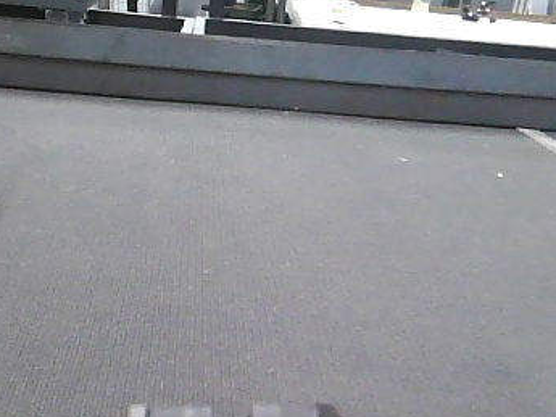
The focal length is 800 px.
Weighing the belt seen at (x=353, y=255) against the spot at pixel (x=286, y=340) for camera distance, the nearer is the spot at pixel (x=286, y=340).
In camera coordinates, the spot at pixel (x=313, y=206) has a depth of 668 mm.
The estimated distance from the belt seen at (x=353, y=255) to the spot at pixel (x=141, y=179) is 210 mm.
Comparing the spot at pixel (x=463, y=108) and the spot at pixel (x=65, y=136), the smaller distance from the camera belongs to the spot at pixel (x=65, y=136).
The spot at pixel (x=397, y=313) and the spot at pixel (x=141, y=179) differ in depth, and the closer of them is the spot at pixel (x=397, y=313).
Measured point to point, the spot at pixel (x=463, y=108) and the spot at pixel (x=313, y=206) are 399 mm apart.
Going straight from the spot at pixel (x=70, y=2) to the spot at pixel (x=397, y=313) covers 1270 mm.
